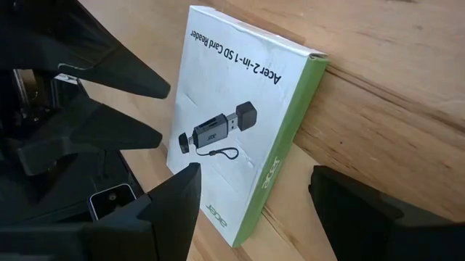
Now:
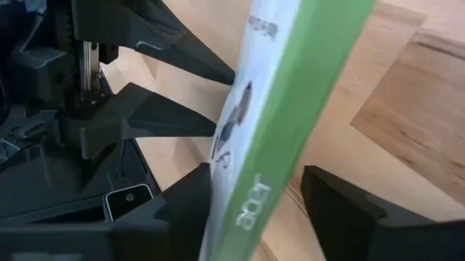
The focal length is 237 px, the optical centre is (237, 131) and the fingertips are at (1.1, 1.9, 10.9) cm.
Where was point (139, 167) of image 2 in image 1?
[122, 168]
